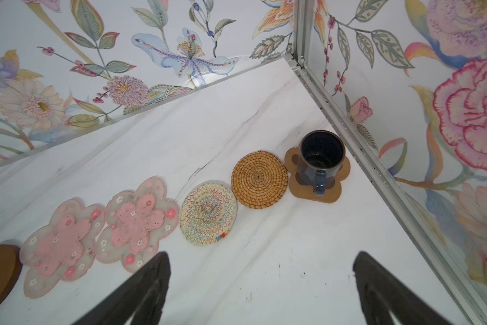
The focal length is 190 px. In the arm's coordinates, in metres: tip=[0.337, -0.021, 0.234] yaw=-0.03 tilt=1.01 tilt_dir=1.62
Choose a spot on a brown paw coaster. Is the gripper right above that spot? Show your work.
Brown paw coaster: pixel (301, 189)
Where the gripper would land: (276, 271)
Offset right in the picture: about 0.050 m
Offset up in the picture: about 0.116 m
Picture right, in the arm's axes = (cos(yaw), sin(yaw)) = (cos(-0.03), sin(-0.03)) = (1.000, -0.030)
Picture up, in the arm's axes = (-sin(yaw), cos(yaw)) = (0.030, 1.000)
Move = offset right * picture right + offset up * picture up = 0.050 * (1.000, -0.030) + 0.116 * (0.030, 1.000) = (0.053, 0.115) m
Goal = tip + move = (0.337, -0.021) + (0.053, 0.115) = (0.390, 0.094) m
Length of the move = sqrt(0.053^2 + 0.115^2) = 0.127 m
Lined up (within 0.02 m)? 0.127 >= 0.02, so no
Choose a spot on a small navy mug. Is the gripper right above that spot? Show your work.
Small navy mug: pixel (321, 149)
Where the gripper would land: (276, 271)
Offset right in the picture: about 0.086 m
Offset up in the picture: about 0.163 m
Picture right, in the arm's axes = (cos(yaw), sin(yaw)) = (cos(-0.03), sin(-0.03)) = (1.000, -0.030)
Picture up, in the arm's axes = (-sin(yaw), cos(yaw)) = (0.030, 1.000)
Move = offset right * picture right + offset up * picture up = 0.086 * (1.000, -0.030) + 0.163 * (0.030, 1.000) = (0.091, 0.160) m
Goal = tip + move = (0.337, -0.021) + (0.091, 0.160) = (0.428, 0.139) m
Length of the move = sqrt(0.091^2 + 0.160^2) = 0.184 m
Lined up (within 0.02 m)? 0.184 >= 0.02, so no
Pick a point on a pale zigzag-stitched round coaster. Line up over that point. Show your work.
Pale zigzag-stitched round coaster: pixel (210, 203)
Where the gripper would land: (276, 271)
Offset right in the picture: about -0.114 m
Offset up in the picture: about 0.100 m
Picture right, in the arm's axes = (cos(yaw), sin(yaw)) = (cos(-0.03), sin(-0.03)) = (1.000, -0.030)
Picture up, in the arm's axes = (-sin(yaw), cos(yaw)) = (0.030, 1.000)
Move = offset right * picture right + offset up * picture up = -0.114 * (1.000, -0.030) + 0.100 * (0.030, 1.000) = (-0.111, 0.103) m
Goal = tip + move = (0.337, -0.021) + (-0.111, 0.103) = (0.226, 0.082) m
Length of the move = sqrt((-0.111)^2 + 0.103^2) = 0.151 m
Lined up before the move (within 0.02 m)? 0.151 >= 0.02, so no
